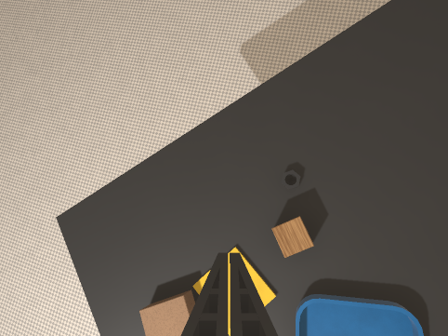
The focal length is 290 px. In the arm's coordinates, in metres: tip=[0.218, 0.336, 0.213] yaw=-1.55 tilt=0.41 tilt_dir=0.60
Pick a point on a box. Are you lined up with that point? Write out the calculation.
Box: at (166, 323)
Spot straight below the gripper: (277, 233)
Gap right in the picture ≈ -0.163 m
Gap up in the picture ≈ -0.128 m
Picture right, in the arm's axes = (cos(yaw), sin(yaw)) = (cos(-1.55), sin(-1.55)) = (0.021, -1.000)
Picture up, in the arm's axes = (-sin(yaw), cos(yaw)) = (1.000, 0.021)
Move = gap right × picture right + gap up × picture up = -0.163 × (0.021, -1.000) + (-0.128) × (1.000, 0.021) = (-0.131, 0.160) m
Target = tip + move = (0.218, 0.336) + (-0.131, 0.160) = (0.087, 0.496) m
Length of the move = √((-0.131)² + 0.160²) = 0.207 m
Lined up (within 0.02 m)? 0.207 ≥ 0.02, so no
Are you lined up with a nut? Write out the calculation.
Nut: at (294, 174)
Spot straight below the gripper: (277, 233)
Gap right in the picture ≈ 0.026 m
Gap up in the picture ≈ 0.085 m
Picture right, in the arm's axes = (cos(yaw), sin(yaw)) = (cos(-1.55), sin(-1.55)) = (0.021, -1.000)
Picture up, in the arm's axes = (-sin(yaw), cos(yaw)) = (1.000, 0.021)
Move = gap right × picture right + gap up × picture up = 0.026 × (0.021, -1.000) + 0.085 × (1.000, 0.021) = (0.086, -0.024) m
Target = tip + move = (0.218, 0.336) + (0.086, -0.024) = (0.304, 0.312) m
Length of the move = √(0.086² + (-0.024)²) = 0.089 m
Lined up (within 0.02 m)? 0.089 ≥ 0.02, so no
